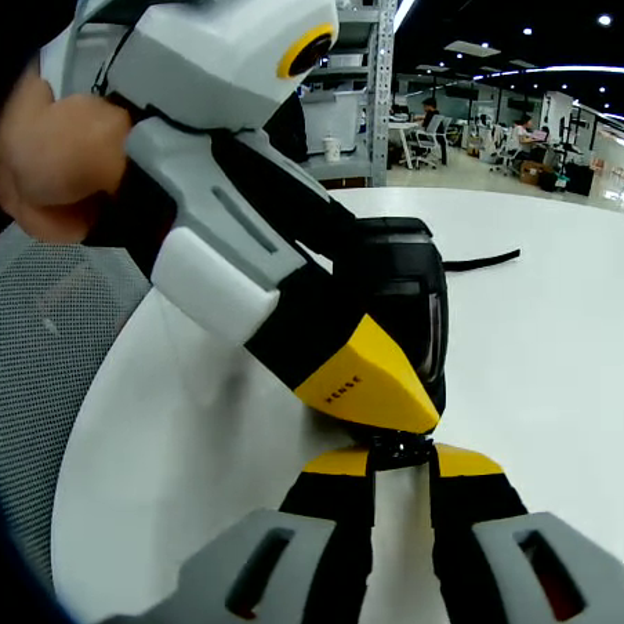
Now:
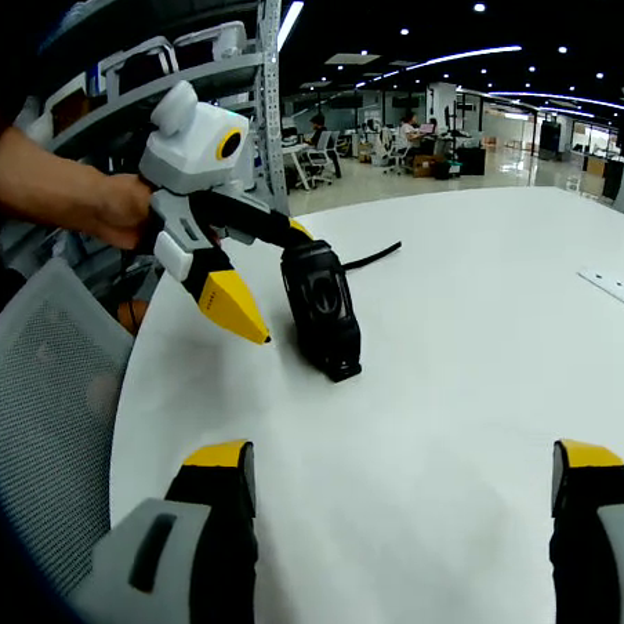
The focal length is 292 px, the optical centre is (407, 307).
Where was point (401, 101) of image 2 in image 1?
[516, 103]
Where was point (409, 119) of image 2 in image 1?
[523, 122]
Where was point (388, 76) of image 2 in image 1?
[506, 75]
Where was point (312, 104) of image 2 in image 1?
[427, 87]
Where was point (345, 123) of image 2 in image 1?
[458, 113]
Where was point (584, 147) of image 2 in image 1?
out of view
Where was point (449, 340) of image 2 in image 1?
[571, 433]
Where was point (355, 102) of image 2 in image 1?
[470, 94]
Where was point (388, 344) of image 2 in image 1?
[481, 419]
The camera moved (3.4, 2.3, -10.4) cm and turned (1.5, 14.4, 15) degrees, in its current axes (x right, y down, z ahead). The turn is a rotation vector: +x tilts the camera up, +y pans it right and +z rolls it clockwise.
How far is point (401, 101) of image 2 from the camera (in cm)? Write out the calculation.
Match in image 1: (516, 103)
Lens distortion: too large to triangulate
Depth by eye ≈ 518.8 cm
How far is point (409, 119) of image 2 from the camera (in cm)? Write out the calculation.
Match in image 1: (523, 122)
Lens distortion: too large to triangulate
Depth by eye ≈ 516.3 cm
